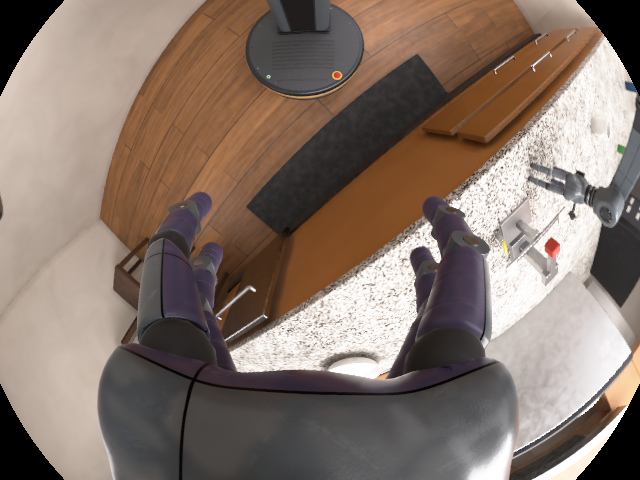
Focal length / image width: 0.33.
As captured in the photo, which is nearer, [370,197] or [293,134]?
[370,197]

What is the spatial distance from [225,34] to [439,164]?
1.469m

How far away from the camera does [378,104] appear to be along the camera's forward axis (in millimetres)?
1057

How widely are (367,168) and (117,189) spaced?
218.1 cm

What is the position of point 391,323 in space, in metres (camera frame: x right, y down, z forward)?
(0.260, 0.304, 0.698)

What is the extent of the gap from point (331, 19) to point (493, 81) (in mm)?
859

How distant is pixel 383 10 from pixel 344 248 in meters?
1.499

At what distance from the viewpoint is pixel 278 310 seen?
2.686 ft

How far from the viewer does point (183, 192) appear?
4.440 ft

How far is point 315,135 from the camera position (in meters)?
1.168

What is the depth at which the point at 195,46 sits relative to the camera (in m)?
0.800

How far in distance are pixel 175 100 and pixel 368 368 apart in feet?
6.601

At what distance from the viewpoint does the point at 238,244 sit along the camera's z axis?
1590mm

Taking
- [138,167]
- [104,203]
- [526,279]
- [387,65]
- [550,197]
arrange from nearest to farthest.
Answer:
[550,197]
[526,279]
[387,65]
[138,167]
[104,203]

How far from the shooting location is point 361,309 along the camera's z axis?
2.138ft

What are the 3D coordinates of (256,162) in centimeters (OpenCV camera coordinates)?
(-41.2, -50.3, 126.7)

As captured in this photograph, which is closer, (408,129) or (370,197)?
(370,197)

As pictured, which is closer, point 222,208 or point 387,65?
point 387,65

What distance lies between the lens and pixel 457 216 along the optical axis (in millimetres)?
103

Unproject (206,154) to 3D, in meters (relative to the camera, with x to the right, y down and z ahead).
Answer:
(-0.776, -0.585, 1.220)

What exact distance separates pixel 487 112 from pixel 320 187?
1.048 meters

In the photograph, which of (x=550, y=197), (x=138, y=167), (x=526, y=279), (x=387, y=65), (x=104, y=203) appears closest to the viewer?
(x=550, y=197)

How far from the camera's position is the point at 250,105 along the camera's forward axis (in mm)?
1072
